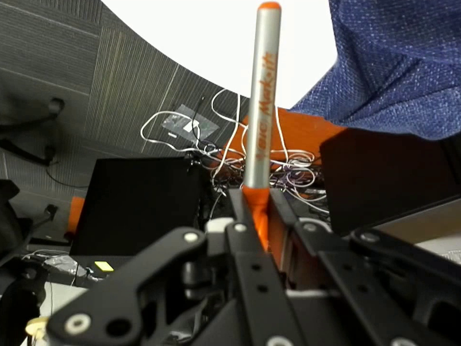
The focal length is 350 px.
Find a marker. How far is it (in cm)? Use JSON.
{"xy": [263, 105], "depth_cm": 15.1}
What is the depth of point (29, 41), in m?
1.19
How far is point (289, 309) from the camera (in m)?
0.08
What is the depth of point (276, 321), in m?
0.08
